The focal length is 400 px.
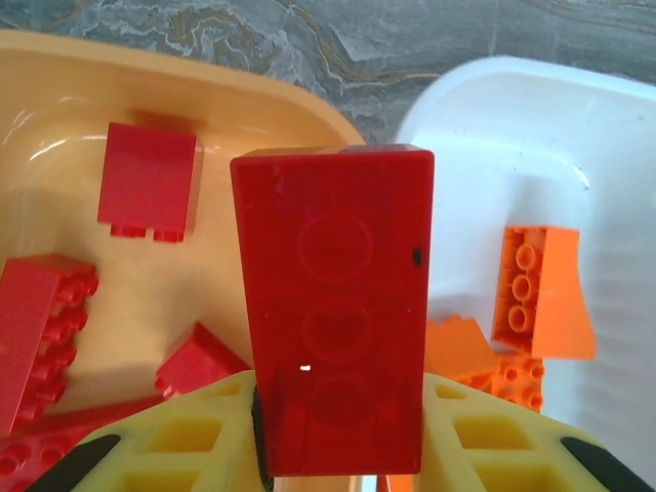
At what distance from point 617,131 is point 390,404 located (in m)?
0.182

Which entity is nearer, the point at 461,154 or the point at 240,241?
the point at 240,241

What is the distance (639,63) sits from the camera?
23.7 cm

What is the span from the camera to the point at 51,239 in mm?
173

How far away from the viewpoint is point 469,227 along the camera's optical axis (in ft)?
0.699

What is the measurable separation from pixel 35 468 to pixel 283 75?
0.656 ft

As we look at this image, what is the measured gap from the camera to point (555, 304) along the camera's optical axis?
0.626 feet

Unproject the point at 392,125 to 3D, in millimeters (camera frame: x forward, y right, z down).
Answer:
(205, 30, -62)

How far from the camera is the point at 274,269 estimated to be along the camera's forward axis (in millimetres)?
67

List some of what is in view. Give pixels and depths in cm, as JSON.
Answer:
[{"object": "orange tray", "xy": [155, 67], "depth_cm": 12.5}, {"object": "red brick", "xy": [333, 297], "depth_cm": 6.9}, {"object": "white tray", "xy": [533, 114], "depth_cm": 18.0}, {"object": "orange bricks", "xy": [538, 297], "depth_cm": 18.9}]

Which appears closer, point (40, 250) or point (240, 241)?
point (240, 241)

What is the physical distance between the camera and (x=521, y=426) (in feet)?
0.212

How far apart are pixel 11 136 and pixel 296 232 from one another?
150 millimetres

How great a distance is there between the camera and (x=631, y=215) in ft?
0.675

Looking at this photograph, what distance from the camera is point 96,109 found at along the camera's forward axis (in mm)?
155

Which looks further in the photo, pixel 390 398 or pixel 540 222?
pixel 540 222

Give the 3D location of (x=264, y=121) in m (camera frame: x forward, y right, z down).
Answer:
(0.160, -0.027, -0.050)

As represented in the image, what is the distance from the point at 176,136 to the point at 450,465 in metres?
0.145
